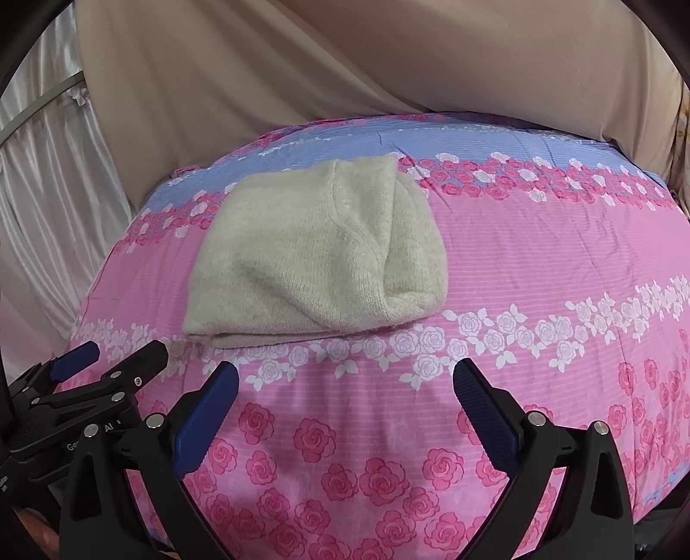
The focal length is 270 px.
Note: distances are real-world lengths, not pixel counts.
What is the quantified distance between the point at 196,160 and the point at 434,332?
2.508 feet

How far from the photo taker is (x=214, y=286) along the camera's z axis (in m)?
0.230

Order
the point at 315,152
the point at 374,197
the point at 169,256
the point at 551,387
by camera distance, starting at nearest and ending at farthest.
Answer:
the point at 551,387 < the point at 374,197 < the point at 169,256 < the point at 315,152

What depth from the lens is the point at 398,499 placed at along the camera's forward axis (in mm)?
160

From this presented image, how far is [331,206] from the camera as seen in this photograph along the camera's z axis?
268 mm

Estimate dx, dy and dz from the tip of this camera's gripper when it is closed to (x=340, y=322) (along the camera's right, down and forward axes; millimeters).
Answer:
(-7, -13, 73)

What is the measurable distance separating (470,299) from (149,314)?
42.3 cm

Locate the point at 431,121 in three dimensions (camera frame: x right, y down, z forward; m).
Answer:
(0.199, -0.402, 0.516)

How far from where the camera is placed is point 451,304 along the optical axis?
0.808 ft

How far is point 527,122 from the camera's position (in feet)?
1.410

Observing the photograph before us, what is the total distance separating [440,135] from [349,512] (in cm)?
59.8

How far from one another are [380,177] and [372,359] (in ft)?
0.630

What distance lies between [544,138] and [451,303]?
0.501 metres

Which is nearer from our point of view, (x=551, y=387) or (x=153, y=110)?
(x=551, y=387)

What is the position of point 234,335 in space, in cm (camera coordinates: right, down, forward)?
(-11.9, 4.7, 26.0)

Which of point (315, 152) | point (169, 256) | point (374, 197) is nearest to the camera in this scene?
point (374, 197)

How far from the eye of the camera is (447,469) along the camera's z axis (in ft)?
0.549

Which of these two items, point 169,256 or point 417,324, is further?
point 169,256

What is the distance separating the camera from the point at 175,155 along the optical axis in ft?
1.869

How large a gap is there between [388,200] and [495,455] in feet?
0.783

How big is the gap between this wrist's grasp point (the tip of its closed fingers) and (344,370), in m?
0.104

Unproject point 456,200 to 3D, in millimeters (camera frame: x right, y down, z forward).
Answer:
(152, -126, 334)

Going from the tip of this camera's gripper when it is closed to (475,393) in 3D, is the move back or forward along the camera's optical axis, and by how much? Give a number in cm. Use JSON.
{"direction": "back", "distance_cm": 3.7}

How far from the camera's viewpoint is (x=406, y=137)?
17.97 inches

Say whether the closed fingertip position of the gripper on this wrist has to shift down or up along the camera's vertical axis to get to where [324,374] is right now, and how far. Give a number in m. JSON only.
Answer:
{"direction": "down", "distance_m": 0.038}

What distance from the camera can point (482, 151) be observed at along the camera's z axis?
399mm

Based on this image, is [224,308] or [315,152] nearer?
[224,308]
